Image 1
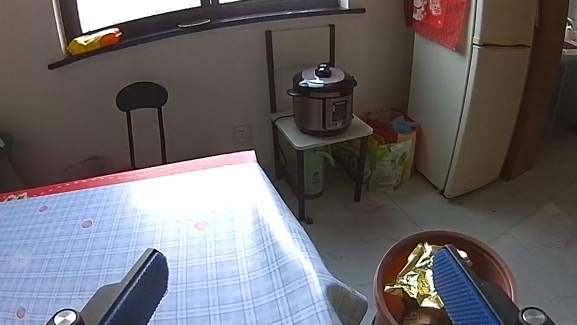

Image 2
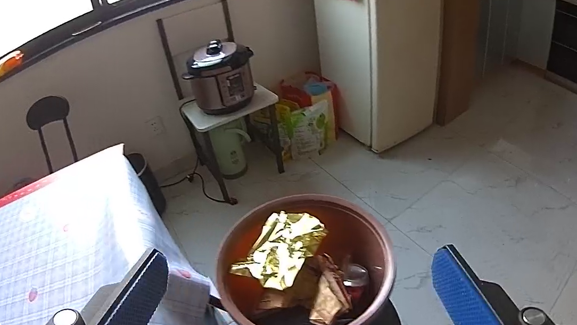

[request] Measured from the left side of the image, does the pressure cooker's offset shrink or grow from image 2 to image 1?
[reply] grow
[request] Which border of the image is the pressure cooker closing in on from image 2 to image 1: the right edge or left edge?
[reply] right edge
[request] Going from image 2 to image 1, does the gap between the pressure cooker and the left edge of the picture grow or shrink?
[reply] grow
